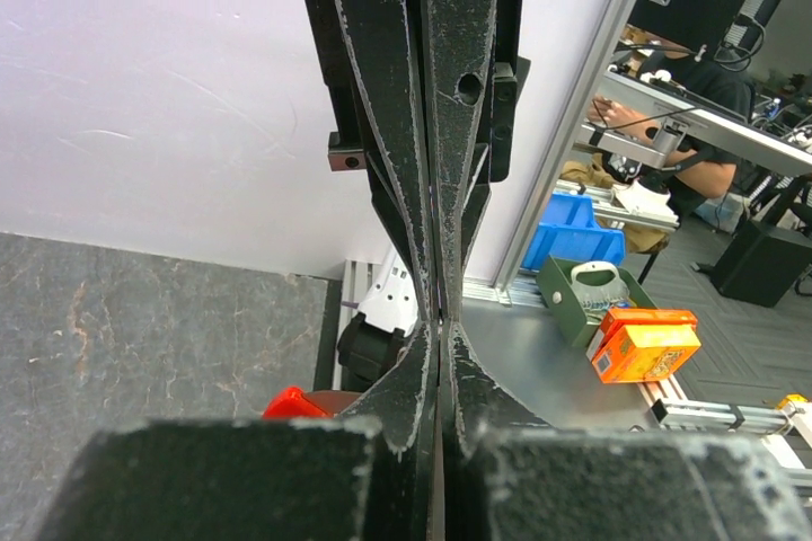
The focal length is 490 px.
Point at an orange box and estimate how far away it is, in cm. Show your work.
Location: (646, 349)
Opposite edges: (596, 353), (691, 353)
Apparent size = 691 - 596 = 95 px
Actual size ≈ 15.2 cm
Depth = focal length * actual size / apparent size = 490 * 15.2 / 95 = 78.4 cm
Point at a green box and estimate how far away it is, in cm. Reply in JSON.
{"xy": [576, 324], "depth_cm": 83.6}
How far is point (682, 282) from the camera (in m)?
2.922
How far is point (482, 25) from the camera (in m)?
0.147
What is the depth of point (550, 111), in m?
0.751
